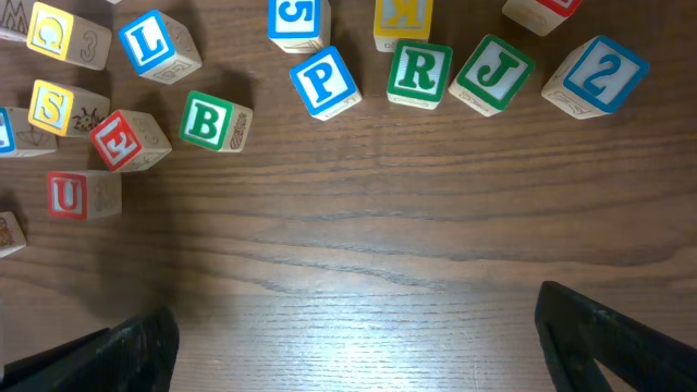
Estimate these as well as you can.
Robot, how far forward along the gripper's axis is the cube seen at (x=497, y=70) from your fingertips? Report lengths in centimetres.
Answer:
Still 12 centimetres.
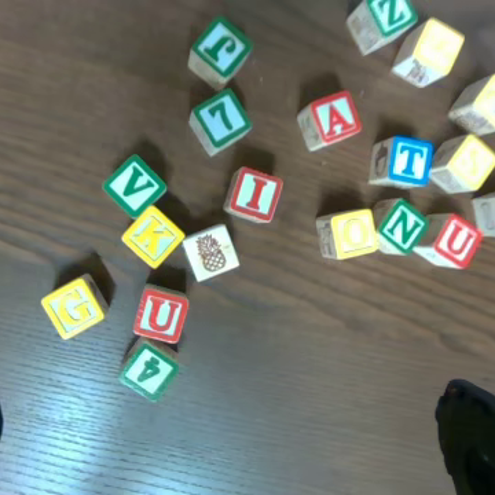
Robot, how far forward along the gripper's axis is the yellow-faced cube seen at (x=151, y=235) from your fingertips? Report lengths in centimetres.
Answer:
Still 19 centimetres.
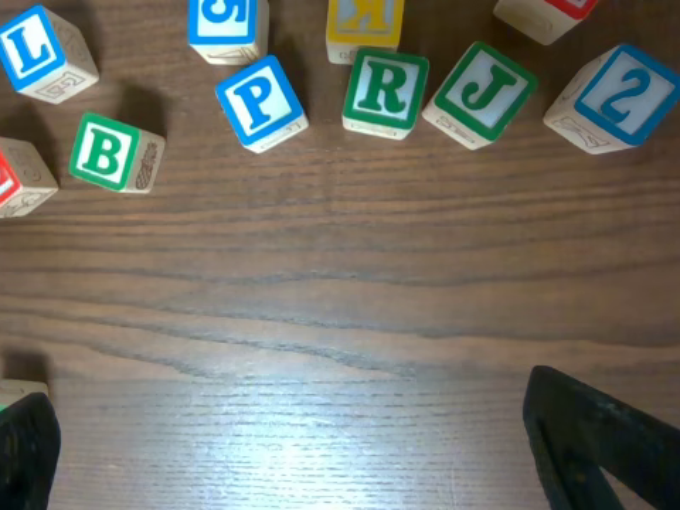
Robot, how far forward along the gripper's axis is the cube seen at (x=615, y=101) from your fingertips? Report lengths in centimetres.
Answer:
Still 11 centimetres.
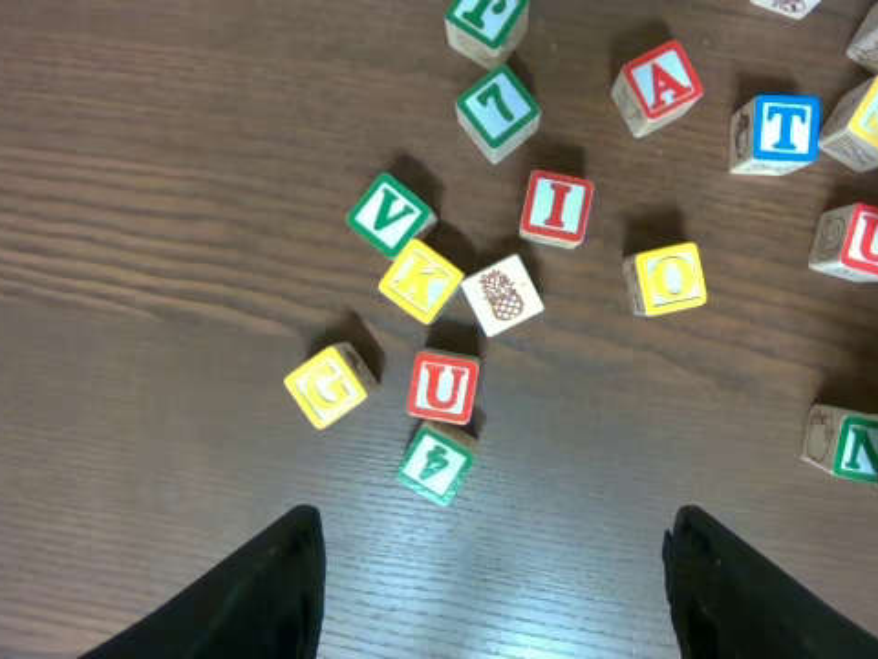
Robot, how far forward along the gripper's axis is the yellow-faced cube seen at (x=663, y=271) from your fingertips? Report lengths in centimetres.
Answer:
Still 19 centimetres.
